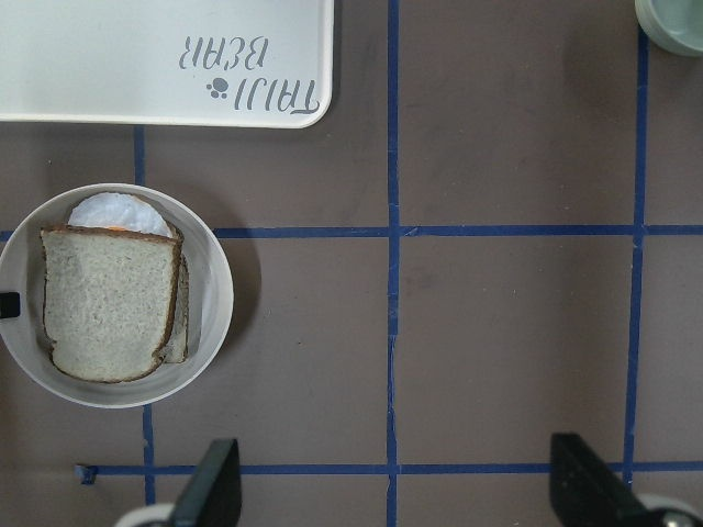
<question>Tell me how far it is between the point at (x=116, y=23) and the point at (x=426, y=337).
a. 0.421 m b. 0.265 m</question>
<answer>a.</answer>
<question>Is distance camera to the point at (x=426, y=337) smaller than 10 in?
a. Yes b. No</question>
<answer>b.</answer>
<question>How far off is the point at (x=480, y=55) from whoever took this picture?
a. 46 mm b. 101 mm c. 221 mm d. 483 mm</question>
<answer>d.</answer>
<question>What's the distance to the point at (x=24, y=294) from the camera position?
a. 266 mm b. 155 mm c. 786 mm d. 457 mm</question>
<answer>d.</answer>
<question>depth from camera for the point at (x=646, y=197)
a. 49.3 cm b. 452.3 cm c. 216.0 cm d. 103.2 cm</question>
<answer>a.</answer>
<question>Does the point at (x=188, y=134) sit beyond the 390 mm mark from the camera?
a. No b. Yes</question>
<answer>b.</answer>
